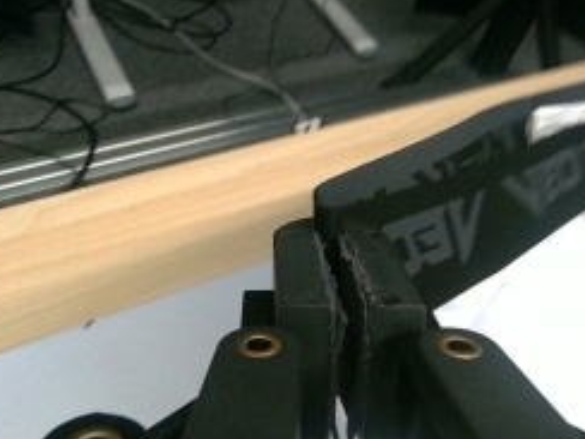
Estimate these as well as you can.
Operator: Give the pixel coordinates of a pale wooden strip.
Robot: column 70, row 255
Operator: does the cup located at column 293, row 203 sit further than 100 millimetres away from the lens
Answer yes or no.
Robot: I can't tell, because I don't see any cup.
